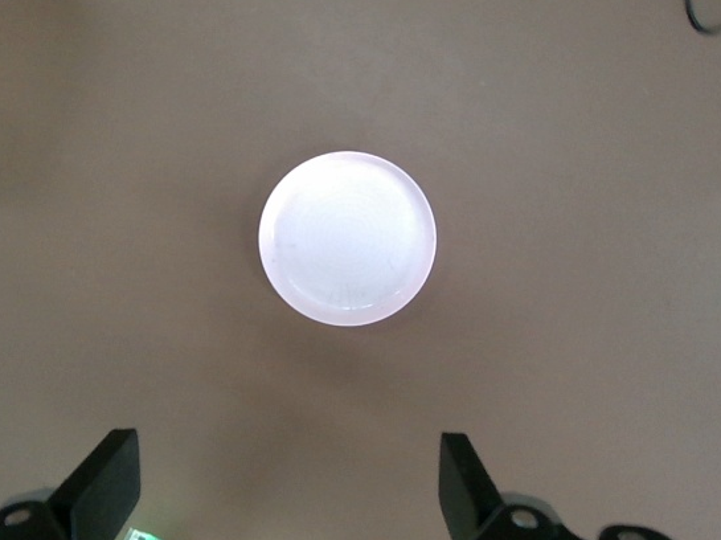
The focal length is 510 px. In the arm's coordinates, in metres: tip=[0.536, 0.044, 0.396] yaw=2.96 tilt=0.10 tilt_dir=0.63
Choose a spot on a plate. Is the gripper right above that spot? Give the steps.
Plate: at (347, 236)
Where the gripper would land: (340, 245)
Offset right in the image ≈ 0.006 m
Offset up in the image ≈ 0.009 m
Image right, in the arm's axes = (cos(yaw), sin(yaw)) = (cos(2.96), sin(2.96)) = (-0.984, 0.181)
Image up, in the arm's axes = (-sin(yaw), cos(yaw)) = (-0.181, -0.984)
Move = offset right × image right + offset up × image up = 0.006 × (-0.984, 0.181) + 0.009 × (-0.181, -0.984) = (-0.008, -0.008) m
Target = tip + move = (0.536, 0.044) + (-0.008, -0.008) = (0.528, 0.036) m
Length of the move = √((-0.008)² + (-0.008)²) = 0.011 m
Lined up (within 0.02 m)? 0.011 < 0.02, so yes
